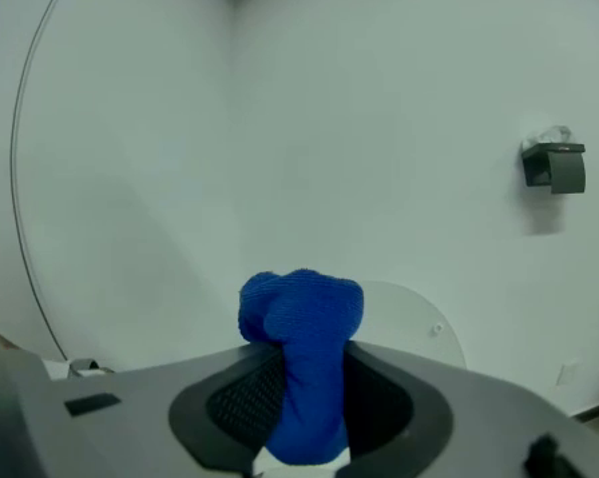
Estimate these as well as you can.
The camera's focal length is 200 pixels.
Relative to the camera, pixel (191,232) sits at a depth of sixty-seven centimetres.
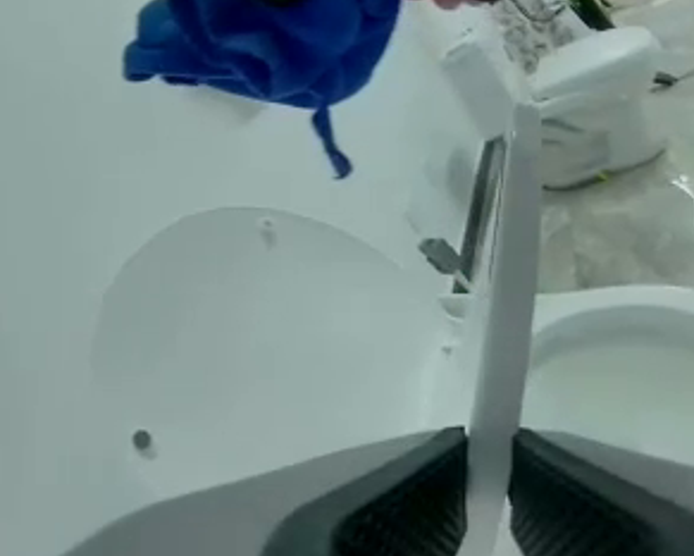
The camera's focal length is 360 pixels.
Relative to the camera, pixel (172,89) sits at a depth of sixty-eight centimetres.
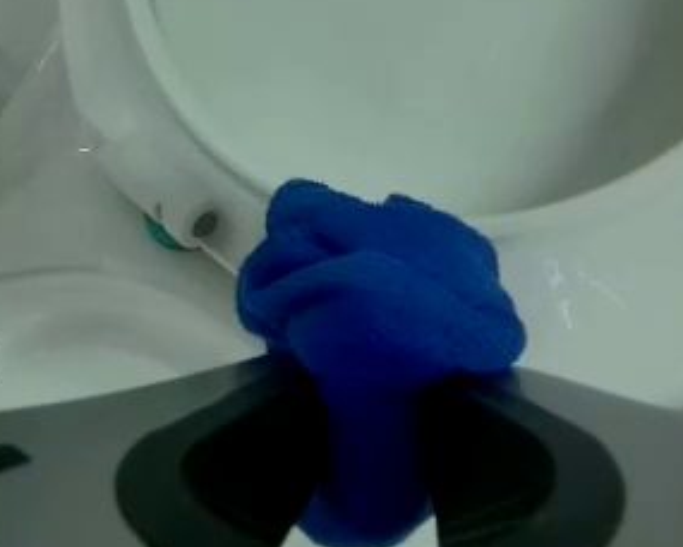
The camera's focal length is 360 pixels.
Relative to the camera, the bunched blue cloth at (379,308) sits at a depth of nine centimetres.
